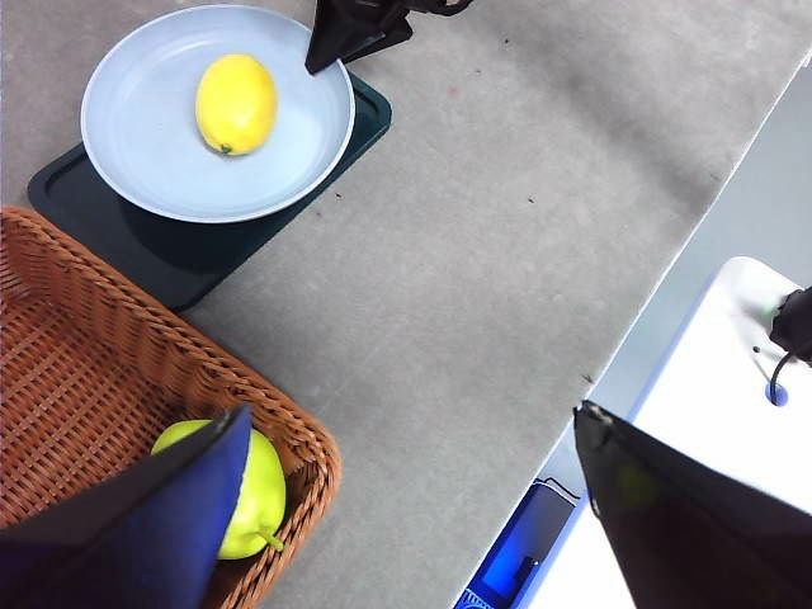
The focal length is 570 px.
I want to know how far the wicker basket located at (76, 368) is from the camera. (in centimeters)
About 38.4 cm
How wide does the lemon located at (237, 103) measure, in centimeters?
About 6.1 cm
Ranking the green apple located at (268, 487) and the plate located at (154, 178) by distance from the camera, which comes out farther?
The plate
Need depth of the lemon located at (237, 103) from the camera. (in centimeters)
About 43.1 cm
